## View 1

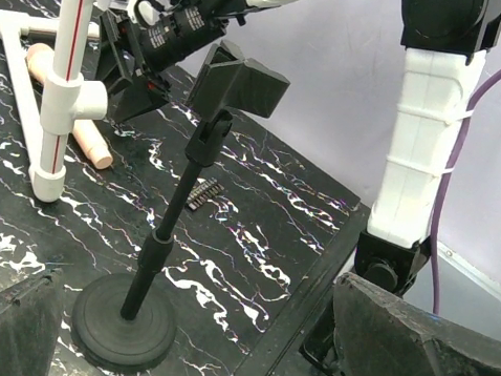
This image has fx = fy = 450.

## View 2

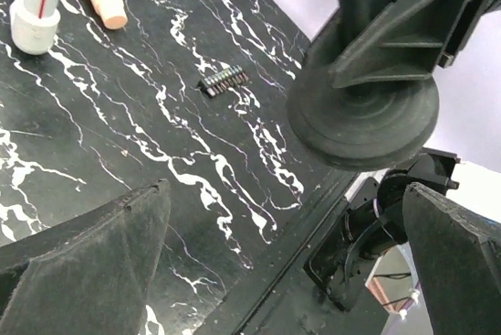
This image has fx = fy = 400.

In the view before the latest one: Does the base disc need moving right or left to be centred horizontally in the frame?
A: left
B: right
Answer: B
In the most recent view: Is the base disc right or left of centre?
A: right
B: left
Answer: A
